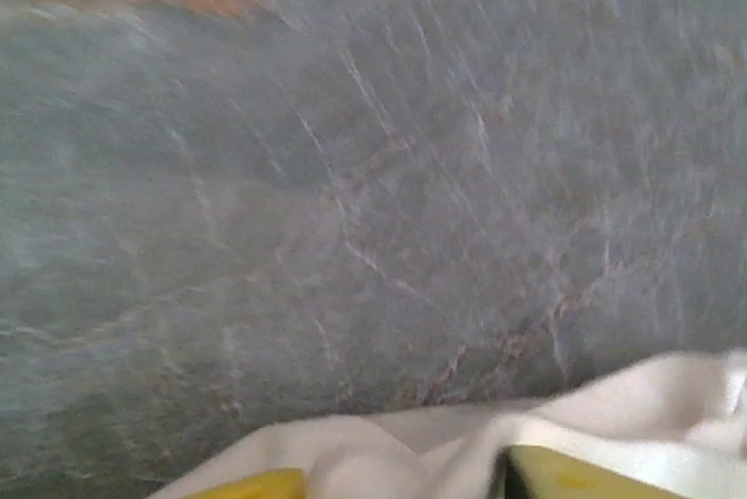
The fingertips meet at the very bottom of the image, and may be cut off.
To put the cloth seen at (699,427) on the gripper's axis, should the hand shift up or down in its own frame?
down

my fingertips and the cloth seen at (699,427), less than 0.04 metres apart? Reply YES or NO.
NO

